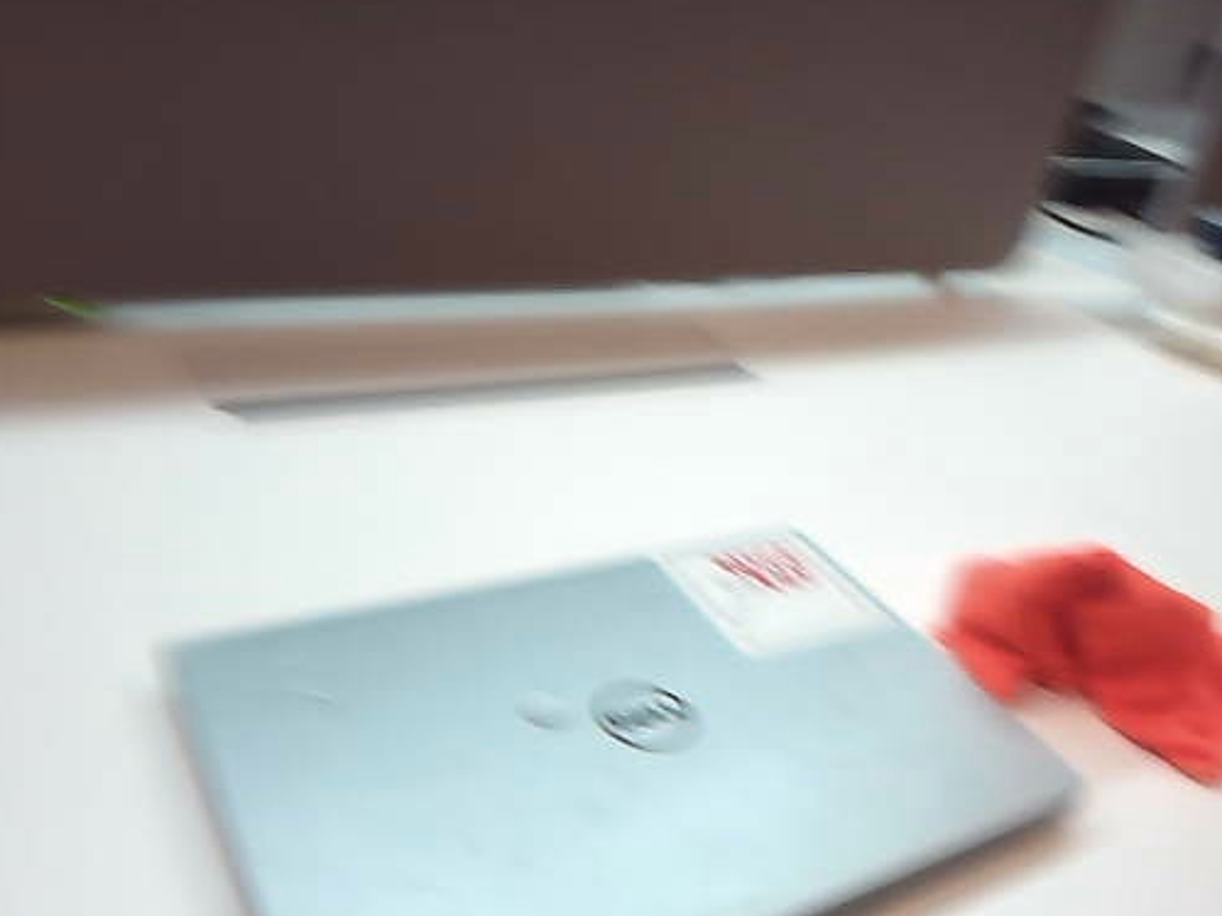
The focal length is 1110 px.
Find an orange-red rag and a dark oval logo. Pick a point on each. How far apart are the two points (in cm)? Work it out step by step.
Orange-red rag: at (1071, 620), depth ≈ 57.6 cm
Dark oval logo: at (647, 718), depth ≈ 46.9 cm
Gap in the image plane ≈ 21.5 cm
Depth gap = 57.6 − 46.9 = 10.7 cm
Straight-line distance = √(gap in the image plane² + depth gap²) = √(21.5² + 10.7²) = 24.0 cm
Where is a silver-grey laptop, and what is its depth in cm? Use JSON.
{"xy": [620, 770], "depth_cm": 44.0}
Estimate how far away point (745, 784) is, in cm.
44.7
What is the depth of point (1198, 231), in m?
1.087
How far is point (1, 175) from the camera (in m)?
0.642
